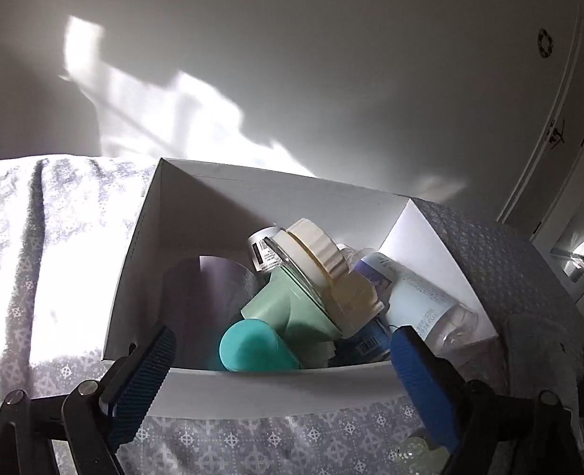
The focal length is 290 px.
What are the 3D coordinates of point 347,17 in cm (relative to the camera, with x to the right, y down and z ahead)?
(20.6, -78.6, 81.7)

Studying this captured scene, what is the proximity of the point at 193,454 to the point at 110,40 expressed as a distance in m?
1.108

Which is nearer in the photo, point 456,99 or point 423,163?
point 456,99

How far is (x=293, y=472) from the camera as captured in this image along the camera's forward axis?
18.4 centimetres

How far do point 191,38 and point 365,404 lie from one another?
41.32 inches

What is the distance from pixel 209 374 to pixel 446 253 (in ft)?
0.893

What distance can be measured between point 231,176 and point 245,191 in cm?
2.4

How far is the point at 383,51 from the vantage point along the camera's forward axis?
0.922 meters

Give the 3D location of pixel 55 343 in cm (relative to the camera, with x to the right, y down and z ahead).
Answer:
(-21.5, 9.5, 18.9)

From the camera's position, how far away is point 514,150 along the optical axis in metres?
1.364

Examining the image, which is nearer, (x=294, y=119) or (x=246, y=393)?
(x=246, y=393)

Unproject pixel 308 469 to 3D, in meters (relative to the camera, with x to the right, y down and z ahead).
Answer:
(0.016, 0.194, 0.189)

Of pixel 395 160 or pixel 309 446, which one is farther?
pixel 395 160

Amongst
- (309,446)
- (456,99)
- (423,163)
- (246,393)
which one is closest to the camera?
(246,393)

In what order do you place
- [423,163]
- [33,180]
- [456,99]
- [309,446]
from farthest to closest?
[423,163] > [456,99] > [33,180] > [309,446]

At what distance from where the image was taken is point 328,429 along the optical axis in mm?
223

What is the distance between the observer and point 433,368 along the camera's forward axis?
76 millimetres

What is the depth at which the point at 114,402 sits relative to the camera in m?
0.058

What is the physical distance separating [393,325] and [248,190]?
203 millimetres

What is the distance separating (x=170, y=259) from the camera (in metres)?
0.315

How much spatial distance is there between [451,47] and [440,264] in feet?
3.904

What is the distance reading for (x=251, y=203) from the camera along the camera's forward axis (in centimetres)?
31.5

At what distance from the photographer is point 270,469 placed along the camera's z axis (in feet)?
0.596
